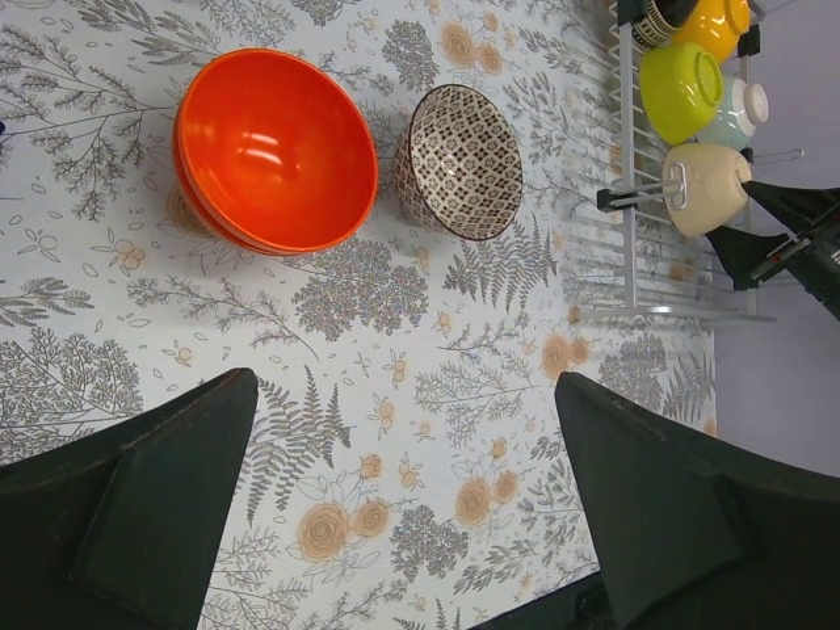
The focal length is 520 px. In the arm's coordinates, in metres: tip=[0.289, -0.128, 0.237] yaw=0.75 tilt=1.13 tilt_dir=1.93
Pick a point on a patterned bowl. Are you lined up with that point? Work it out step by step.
Patterned bowl: at (460, 163)
Where the gripper would land, going straight down: (191, 378)
Error right in the image ~ 0.202 m
Error up in the image ~ 0.181 m
Image right, in the arm's axes = (cos(yaw), sin(yaw)) = (cos(0.75), sin(0.75)) = (0.732, 0.682)
Image up, in the arm's axes = (-sin(yaw), cos(yaw)) = (-0.682, 0.732)
Move = error right * image right + error up * image up = 0.202 * (0.732, 0.682) + 0.181 * (-0.682, 0.732) = (0.024, 0.270) m
Target = tip + move = (0.289, -0.128) + (0.024, 0.270) = (0.313, 0.142) m
Length of the move = sqrt(0.024**2 + 0.270**2) = 0.271 m
Lined up (within 0.02 m)? 0.271 >= 0.02, so no
